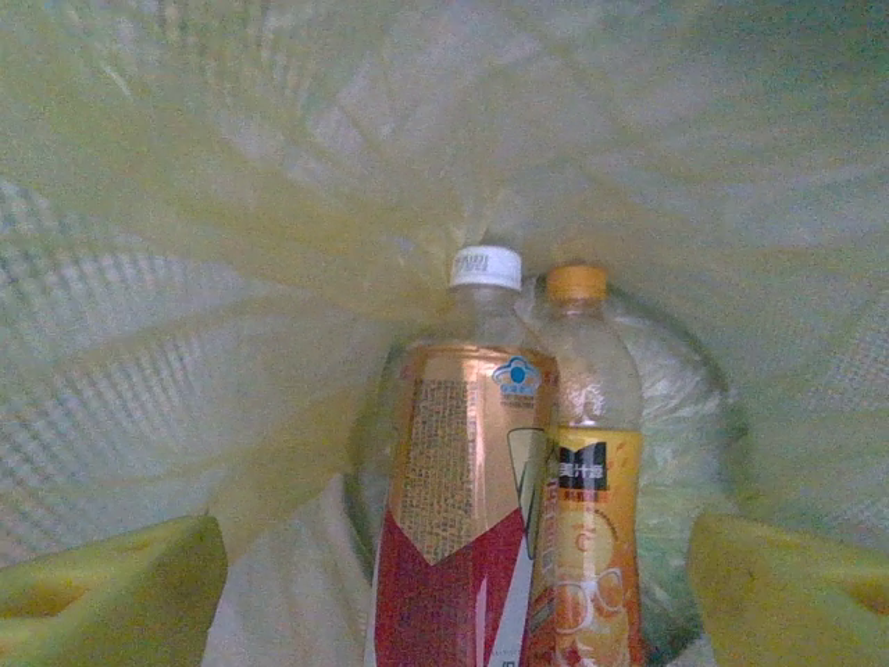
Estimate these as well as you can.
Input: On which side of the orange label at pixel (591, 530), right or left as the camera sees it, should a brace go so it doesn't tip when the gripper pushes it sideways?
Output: right
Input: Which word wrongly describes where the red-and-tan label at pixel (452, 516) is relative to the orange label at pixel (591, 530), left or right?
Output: right
